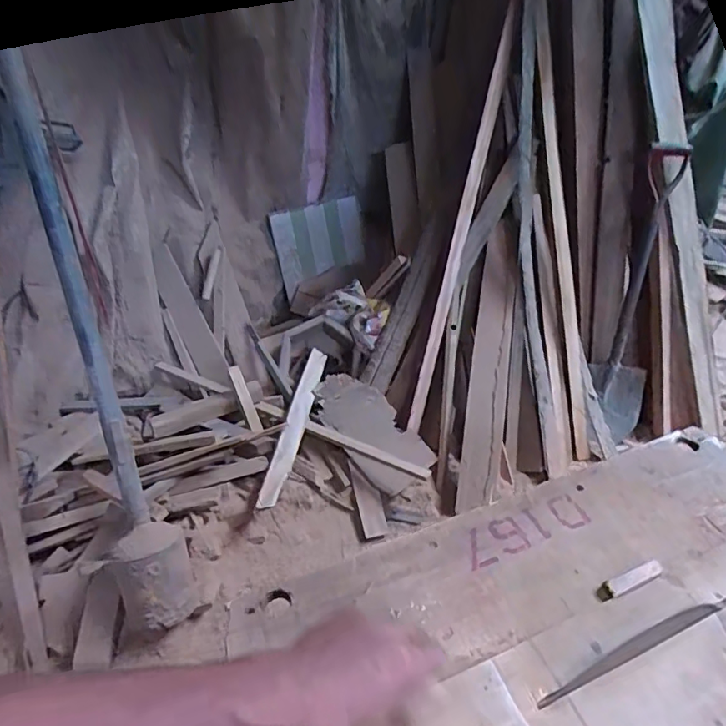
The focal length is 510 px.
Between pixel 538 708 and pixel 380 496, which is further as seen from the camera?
pixel 380 496

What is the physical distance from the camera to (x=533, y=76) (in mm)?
1630

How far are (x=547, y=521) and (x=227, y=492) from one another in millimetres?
1019

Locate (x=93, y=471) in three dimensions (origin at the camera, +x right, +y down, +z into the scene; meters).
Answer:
(-0.750, 0.300, 1.421)

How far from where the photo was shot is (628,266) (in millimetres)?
1590

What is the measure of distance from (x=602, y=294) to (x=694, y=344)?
0.315m

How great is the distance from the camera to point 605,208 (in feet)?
5.160

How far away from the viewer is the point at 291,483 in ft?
4.983

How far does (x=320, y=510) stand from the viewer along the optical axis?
60.39 inches

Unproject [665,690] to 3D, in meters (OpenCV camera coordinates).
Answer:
(0.289, 0.313, 0.488)

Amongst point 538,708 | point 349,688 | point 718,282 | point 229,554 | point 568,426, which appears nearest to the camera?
point 349,688

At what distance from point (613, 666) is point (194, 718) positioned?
1.317 ft

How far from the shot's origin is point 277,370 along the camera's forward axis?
6.087ft

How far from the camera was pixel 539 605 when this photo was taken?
22.35 inches

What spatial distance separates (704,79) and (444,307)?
4.082ft

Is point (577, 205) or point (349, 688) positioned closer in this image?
point (349, 688)

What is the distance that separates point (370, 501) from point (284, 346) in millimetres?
655

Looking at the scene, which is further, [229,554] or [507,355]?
[507,355]

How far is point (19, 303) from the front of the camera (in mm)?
1497

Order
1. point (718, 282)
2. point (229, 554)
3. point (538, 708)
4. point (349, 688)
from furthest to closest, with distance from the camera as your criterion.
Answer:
point (718, 282) → point (229, 554) → point (538, 708) → point (349, 688)

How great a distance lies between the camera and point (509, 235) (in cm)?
166.2

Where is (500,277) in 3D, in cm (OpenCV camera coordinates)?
(44.8, -27.9, 166.9)

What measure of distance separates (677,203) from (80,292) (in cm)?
159.0
